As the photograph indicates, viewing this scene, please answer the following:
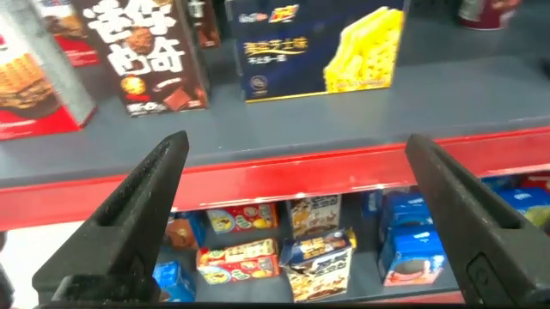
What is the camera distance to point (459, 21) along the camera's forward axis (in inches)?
15.41

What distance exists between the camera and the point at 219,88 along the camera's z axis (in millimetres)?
310

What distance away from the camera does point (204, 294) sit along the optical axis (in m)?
0.51

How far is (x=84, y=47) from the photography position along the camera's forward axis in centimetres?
36.5

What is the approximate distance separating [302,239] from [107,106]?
0.32 m

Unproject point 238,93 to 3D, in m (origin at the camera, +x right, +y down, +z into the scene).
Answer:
(-0.039, -0.071, 0.302)

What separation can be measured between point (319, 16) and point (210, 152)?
15.1cm

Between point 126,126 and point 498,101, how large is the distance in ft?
1.23

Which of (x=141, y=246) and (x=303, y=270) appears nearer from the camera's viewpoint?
(x=141, y=246)

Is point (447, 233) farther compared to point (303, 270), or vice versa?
point (303, 270)

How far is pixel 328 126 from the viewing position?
0.26 metres

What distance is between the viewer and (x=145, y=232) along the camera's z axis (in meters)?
0.08

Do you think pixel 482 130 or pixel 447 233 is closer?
pixel 447 233

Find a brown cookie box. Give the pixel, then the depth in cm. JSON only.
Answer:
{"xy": [142, 56], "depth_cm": 23.4}

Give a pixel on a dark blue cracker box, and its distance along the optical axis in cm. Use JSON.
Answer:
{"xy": [322, 47], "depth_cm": 26.1}

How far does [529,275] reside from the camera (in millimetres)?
65

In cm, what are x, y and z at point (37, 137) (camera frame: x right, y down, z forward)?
(-23.6, -2.1, 27.4)

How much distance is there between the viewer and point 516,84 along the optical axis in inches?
11.74

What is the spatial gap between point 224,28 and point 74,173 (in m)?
0.29
